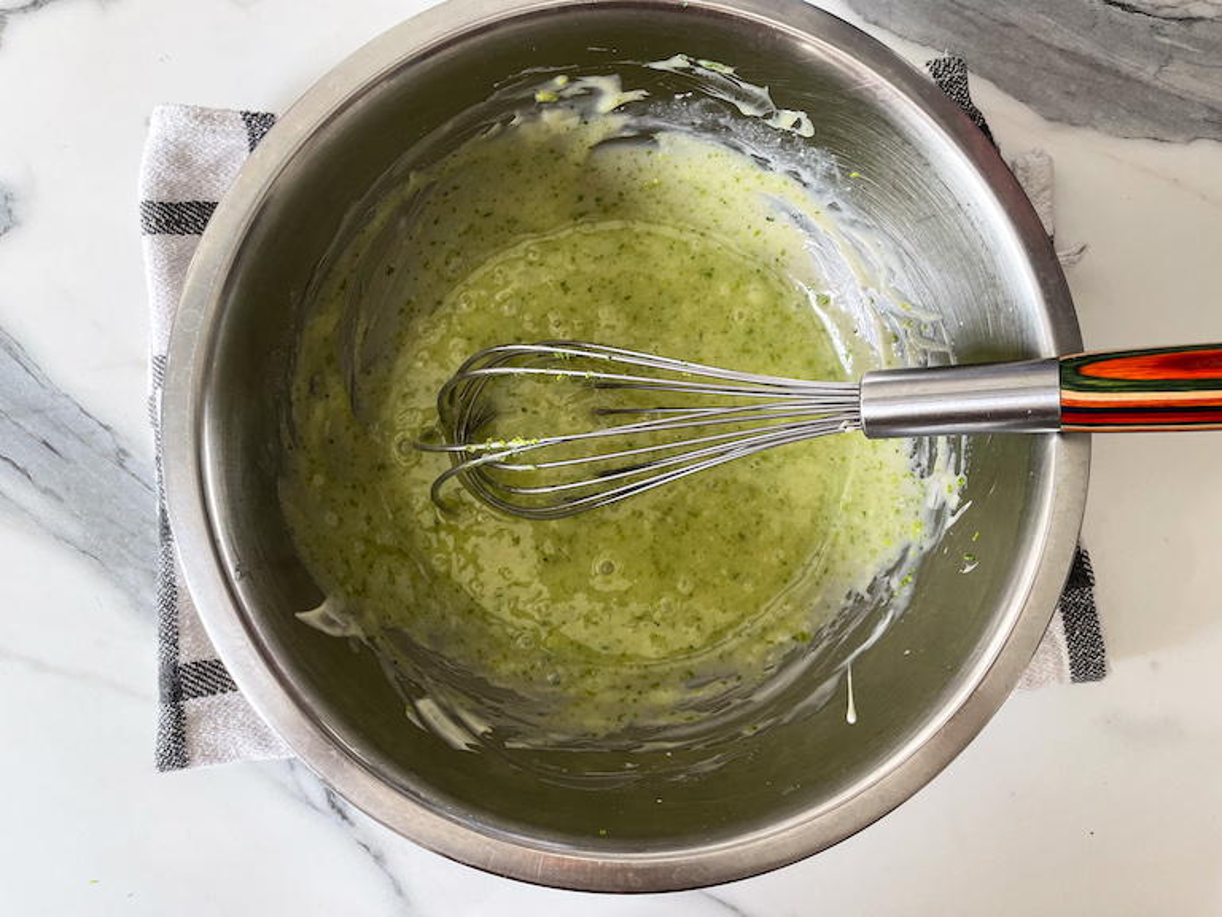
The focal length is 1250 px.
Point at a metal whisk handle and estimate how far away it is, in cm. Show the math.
Location: (963, 400)
Opposite edges: (861, 405), (1060, 394)
Apparent size = √((1060 - 861)² + (405 - 394)²) = 199 px
True size ≈ 5.5 cm
Distance = focal length · true size / apparent size = 1250 · 5.5 / 199 = 34.5 cm
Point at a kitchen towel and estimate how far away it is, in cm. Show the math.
Location: (172, 241)
Opposite edges: (156, 408), (1087, 559)
Apparent size = √((1087 - 156)² + (559 - 408)²) = 943 px
True size ≈ 31.3 cm
Distance = focal length · true size / apparent size = 1250 · 31.3 / 943 = 41.5 cm
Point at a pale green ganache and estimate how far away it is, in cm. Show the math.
Location: (621, 562)
Opposite edges: (540, 94), (630, 729)
Apparent size = √((630 - 540)² + (729 - 94)²) = 641 px
True size ≈ 22.4 cm
Distance = focal length · true size / apparent size = 1250 · 22.4 / 641 = 43.7 cm
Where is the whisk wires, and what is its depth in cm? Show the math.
Location: (611, 424)
Opposite edges: (417, 443), (856, 405)
Apparent size = √((856 - 417)² + (443 - 405)²) = 441 px
True size ≈ 15.6 cm
Distance = focal length · true size / apparent size = 1250 · 15.6 / 441 = 44.2 cm
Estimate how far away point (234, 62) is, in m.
0.433
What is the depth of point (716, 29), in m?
0.366
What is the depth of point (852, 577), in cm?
43.4
